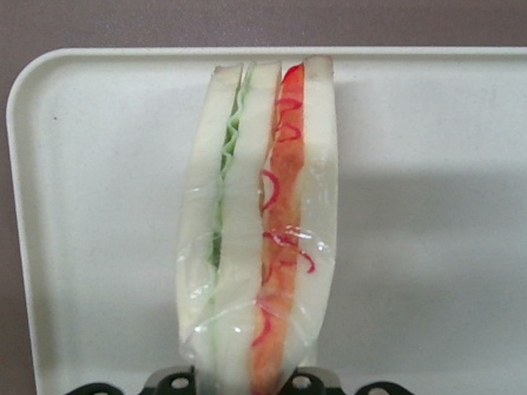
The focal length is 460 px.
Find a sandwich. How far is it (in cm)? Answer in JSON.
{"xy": [259, 254], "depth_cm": 13.6}
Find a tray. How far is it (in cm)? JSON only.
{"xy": [494, 241], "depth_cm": 23.2}
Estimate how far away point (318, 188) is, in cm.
14.8
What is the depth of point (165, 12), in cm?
21.9
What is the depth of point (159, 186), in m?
0.232
